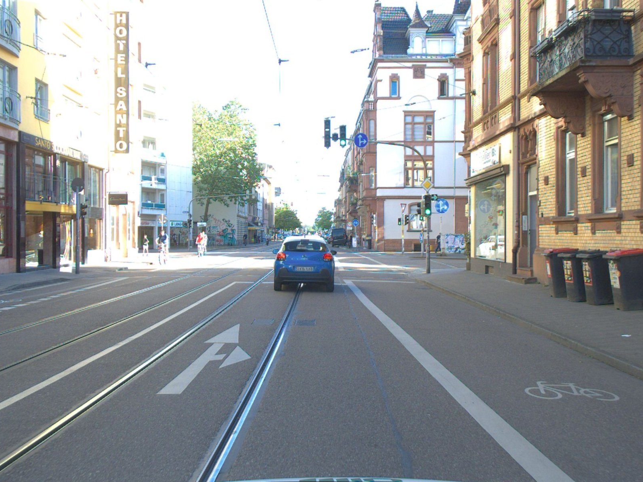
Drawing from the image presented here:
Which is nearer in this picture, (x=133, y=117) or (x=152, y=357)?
(x=152, y=357)

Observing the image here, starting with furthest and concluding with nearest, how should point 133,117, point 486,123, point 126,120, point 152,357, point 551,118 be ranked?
1. point 133,117
2. point 126,120
3. point 486,123
4. point 551,118
5. point 152,357

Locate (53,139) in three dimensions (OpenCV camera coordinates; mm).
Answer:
(-11790, -4249, 28395)

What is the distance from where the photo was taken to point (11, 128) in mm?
24540

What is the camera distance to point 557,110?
49.7 feet

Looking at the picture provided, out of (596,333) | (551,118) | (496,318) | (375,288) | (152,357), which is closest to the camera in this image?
(152,357)

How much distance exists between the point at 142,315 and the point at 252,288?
5889mm

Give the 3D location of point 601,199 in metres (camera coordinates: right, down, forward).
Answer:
(6.34, -0.89, 14.71)

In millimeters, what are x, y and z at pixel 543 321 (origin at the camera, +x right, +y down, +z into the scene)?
(3845, 1335, 11266)

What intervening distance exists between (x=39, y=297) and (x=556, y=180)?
13.8 metres

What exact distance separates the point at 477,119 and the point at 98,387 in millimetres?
20487

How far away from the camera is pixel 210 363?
7.84 metres

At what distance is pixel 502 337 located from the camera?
33.2ft

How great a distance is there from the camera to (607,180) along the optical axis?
1472cm

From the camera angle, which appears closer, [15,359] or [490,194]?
[15,359]

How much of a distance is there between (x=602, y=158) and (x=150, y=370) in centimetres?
1151

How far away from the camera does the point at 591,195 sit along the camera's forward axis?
1502 cm

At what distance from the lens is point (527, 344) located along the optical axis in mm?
9337

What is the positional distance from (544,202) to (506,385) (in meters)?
12.2

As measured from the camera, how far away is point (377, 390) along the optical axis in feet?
21.5

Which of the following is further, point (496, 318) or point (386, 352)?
point (496, 318)

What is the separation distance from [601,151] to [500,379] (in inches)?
371

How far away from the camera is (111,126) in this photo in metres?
36.4
